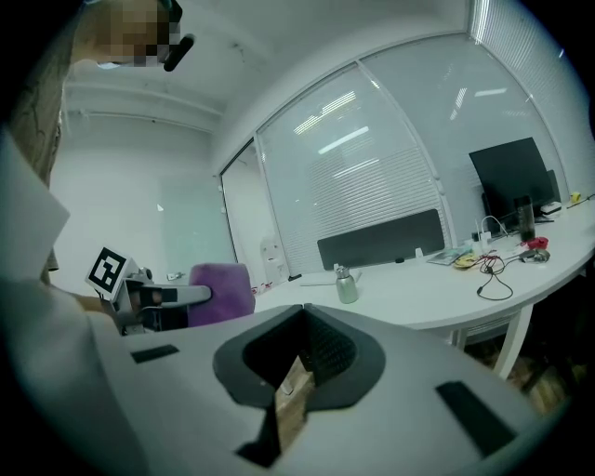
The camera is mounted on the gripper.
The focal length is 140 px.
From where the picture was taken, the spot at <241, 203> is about 225.6 cm away.
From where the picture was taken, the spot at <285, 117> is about 111.2 cm away.
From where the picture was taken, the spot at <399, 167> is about 69.1 cm away.
